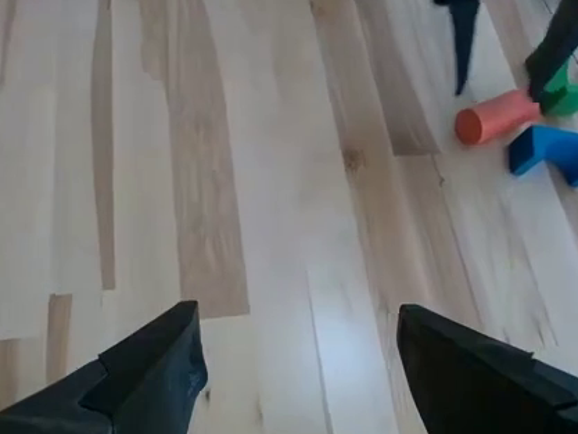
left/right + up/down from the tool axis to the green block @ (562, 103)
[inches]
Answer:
right by 9.6, up by 1.4
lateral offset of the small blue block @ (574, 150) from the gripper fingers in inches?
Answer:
right by 9.4
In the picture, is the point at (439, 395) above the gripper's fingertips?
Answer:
no
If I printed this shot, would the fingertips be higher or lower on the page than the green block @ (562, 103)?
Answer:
lower
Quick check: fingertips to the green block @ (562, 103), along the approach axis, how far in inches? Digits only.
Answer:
11.9
